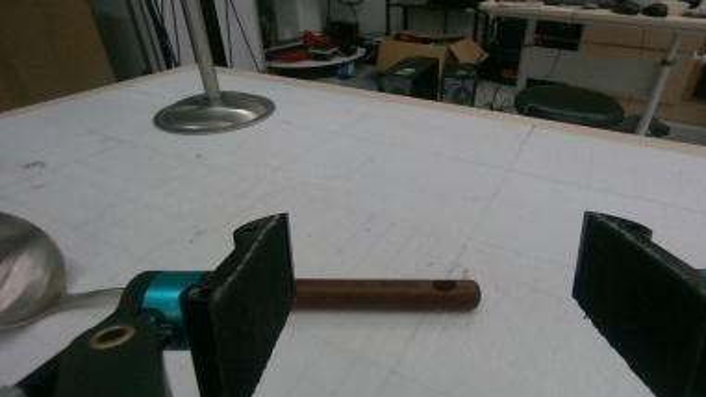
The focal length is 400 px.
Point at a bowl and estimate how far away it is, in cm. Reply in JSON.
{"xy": [28, 269], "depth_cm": 24.3}
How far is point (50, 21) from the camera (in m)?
1.573
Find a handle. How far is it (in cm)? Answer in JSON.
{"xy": [386, 295], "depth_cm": 23.2}
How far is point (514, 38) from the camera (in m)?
2.902
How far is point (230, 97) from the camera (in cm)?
53.1
